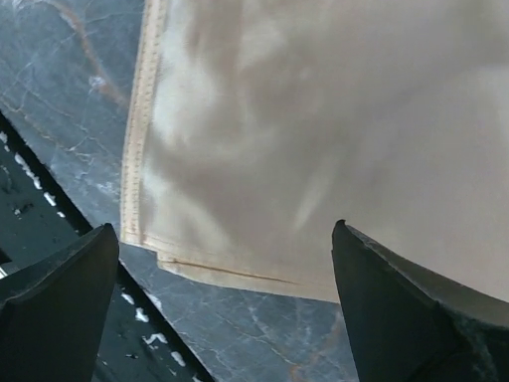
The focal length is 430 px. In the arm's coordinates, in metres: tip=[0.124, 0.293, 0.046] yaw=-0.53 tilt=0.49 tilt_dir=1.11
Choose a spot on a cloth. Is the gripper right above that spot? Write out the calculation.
Cloth: pixel (396, 89)
Spot straight below the gripper: (228, 188)
Offset right in the image ≈ 0.065 m
Offset up in the image ≈ 0.044 m
Image right, in the arm's axes = (cos(yaw), sin(yaw)) = (cos(-0.53), sin(-0.53)) = (0.863, -0.506)
Image up, in the arm's axes = (-sin(yaw), cos(yaw)) = (0.506, 0.863)
Move = offset right × image right + offset up × image up = 0.065 × (0.863, -0.506) + 0.044 × (0.506, 0.863) = (0.078, 0.005) m
Target = tip + move = (0.124, 0.293) + (0.078, 0.005) = (0.202, 0.298) m
Distance to move = √(0.078² + 0.005²) = 0.078 m
Lined up (within 0.02 m)? 0.078 ≥ 0.02, so no
